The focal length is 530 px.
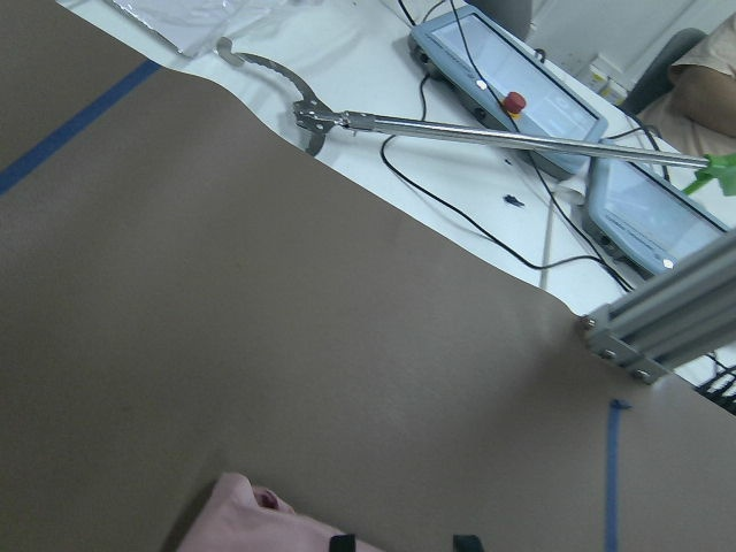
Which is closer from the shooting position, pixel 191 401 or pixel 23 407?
pixel 23 407

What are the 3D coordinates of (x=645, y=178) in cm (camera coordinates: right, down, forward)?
(42.0, -15.2, 81.1)

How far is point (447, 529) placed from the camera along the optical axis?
278 millimetres

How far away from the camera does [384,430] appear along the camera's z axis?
292 mm

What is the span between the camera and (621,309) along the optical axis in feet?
1.262

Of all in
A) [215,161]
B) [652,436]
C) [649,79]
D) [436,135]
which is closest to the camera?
[215,161]

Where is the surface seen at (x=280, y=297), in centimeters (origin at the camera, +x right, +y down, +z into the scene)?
(-5.1, 1.0, 30.7)

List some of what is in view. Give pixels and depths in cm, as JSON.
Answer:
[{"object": "aluminium post", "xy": [667, 323], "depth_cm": 36.4}]

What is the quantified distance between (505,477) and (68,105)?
33.5 cm

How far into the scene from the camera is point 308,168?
0.374 m

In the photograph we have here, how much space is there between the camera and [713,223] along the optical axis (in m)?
0.827

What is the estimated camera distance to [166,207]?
30.5 cm

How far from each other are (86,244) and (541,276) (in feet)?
1.564

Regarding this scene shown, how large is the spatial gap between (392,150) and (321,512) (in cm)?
44.1

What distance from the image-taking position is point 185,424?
9.73 inches

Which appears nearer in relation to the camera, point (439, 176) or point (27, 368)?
point (27, 368)

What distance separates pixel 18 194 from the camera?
0.269 meters
